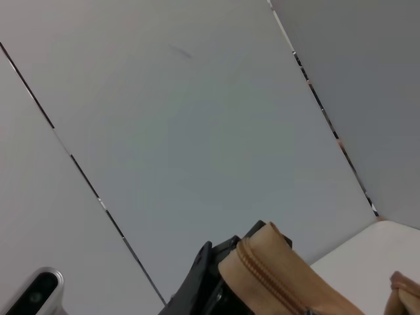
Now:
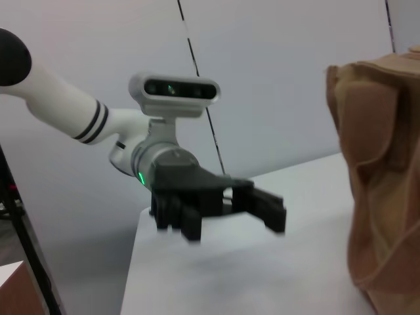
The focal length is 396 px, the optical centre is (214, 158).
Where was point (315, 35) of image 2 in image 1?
[241, 140]
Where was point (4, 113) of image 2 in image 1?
out of view
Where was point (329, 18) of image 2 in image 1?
[250, 118]
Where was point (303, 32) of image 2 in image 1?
[225, 141]
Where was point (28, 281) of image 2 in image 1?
out of view
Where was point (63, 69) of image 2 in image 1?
out of view
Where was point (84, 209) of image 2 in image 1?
out of view
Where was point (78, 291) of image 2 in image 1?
out of view
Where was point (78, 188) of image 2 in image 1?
out of view
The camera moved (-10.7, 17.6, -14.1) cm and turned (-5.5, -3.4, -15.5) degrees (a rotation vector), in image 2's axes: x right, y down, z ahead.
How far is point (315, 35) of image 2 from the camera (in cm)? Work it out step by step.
Match in image 1: (241, 140)
Lens distortion: small
Corrected for the turn = (241, 140) rotated by (5.5, 3.4, 15.5) degrees = (274, 113)
Disparity in y = 113 - 35 = 78 px
Pixels from centre = 113 - 158 = -45 px
Depth = (focal length * move down - pixels from centre * move ahead) / disparity = (396 * 17.6 - (-45) * (-14.1)) / 78 = (6969.6 - 634.5) / 78 = 6335.1 / 78 = 81.2 cm
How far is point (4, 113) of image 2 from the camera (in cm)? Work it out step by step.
Match in image 1: out of view, so can't triangulate
Depth by eye ~ 78.7 cm
